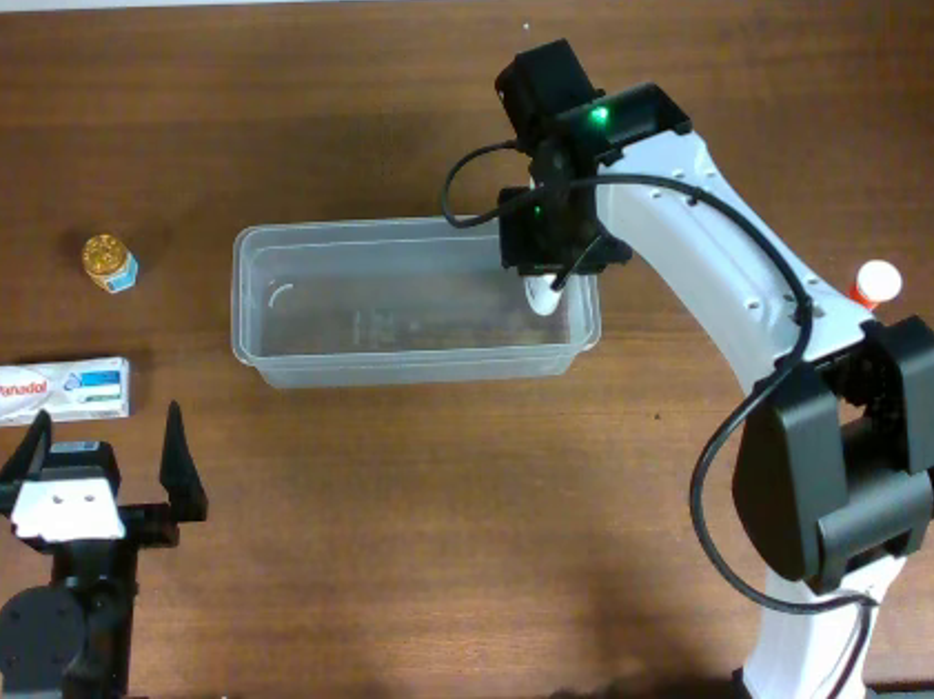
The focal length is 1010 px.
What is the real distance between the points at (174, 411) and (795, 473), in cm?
45.4
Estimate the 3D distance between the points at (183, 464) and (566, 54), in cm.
39.3
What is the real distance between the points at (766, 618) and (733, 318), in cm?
22.2
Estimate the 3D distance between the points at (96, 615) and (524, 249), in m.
0.403
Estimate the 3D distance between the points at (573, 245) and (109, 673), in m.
0.438
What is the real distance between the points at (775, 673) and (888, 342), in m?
0.273
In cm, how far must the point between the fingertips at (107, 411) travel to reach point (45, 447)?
5.3
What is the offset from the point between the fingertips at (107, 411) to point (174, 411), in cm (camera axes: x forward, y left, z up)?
-1.2, -5.3, 0.1
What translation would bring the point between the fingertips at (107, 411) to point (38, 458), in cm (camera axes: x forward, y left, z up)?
-0.7, 5.0, -3.4
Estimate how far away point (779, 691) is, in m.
0.651
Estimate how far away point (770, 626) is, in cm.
63.0
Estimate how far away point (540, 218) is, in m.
0.759
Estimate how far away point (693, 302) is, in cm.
57.3
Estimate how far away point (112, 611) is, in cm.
68.0
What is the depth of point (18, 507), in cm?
70.2
